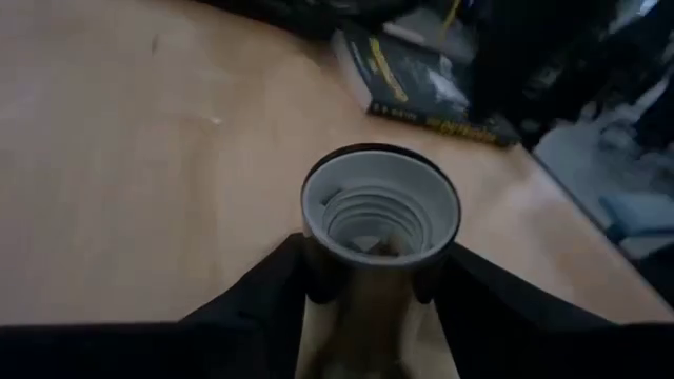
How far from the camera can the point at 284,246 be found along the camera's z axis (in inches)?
3.72

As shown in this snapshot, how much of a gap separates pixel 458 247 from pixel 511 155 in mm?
297

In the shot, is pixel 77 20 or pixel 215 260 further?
pixel 77 20

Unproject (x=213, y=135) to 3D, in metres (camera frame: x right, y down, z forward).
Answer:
(-0.072, -0.033, 0.193)

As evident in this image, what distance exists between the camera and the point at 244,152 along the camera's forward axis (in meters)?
0.194

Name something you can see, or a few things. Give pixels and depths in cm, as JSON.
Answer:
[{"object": "socket", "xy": [380, 216], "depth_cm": 9.8}]

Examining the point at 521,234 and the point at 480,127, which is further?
the point at 480,127

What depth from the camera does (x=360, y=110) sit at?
0.280 meters

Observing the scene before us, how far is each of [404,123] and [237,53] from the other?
0.147 metres

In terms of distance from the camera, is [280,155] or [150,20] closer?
[280,155]

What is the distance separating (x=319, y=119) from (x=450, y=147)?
0.126 meters

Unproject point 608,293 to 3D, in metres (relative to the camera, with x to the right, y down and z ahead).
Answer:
(0.211, 0.079, 0.264)

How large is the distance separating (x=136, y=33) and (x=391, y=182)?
9.00 inches

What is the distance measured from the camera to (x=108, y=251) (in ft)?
0.424

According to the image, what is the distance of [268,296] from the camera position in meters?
0.067

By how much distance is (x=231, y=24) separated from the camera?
11.50 inches

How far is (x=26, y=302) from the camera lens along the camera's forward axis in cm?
10.8

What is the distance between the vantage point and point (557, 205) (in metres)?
0.321
